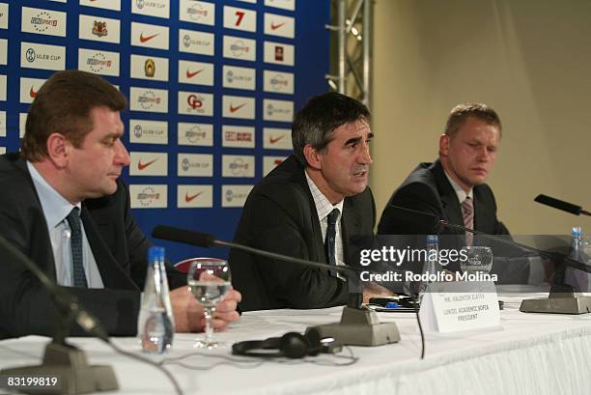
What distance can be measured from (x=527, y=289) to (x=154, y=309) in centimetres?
159

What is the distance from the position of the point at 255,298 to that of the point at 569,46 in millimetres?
3654

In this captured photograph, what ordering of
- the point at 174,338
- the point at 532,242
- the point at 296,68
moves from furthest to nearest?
the point at 296,68, the point at 532,242, the point at 174,338

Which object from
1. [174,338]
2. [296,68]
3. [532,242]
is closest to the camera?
[174,338]

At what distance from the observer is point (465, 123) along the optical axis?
14.2 ft

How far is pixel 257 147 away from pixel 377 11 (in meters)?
1.54

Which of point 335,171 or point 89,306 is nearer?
point 89,306

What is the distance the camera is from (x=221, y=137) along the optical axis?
503 centimetres

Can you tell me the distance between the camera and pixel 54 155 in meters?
2.50

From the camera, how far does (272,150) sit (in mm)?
5301

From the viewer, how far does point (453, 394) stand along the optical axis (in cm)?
196

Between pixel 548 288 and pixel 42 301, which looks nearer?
pixel 42 301

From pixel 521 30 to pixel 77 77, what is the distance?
4.14m

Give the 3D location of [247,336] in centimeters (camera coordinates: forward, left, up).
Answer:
(215, 11, -33)

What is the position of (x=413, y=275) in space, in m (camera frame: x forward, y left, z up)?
(2.43, -0.32, -0.21)

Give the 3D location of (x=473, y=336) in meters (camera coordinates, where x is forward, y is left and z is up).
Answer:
(2.19, -0.43, -0.34)

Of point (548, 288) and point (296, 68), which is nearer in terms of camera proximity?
point (548, 288)

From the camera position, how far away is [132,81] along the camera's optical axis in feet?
15.1

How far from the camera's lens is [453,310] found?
2.25 m

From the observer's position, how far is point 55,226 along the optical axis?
2514 mm

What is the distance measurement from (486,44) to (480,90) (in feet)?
1.00

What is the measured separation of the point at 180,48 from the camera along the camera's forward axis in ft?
15.8

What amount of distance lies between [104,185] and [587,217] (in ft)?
13.4
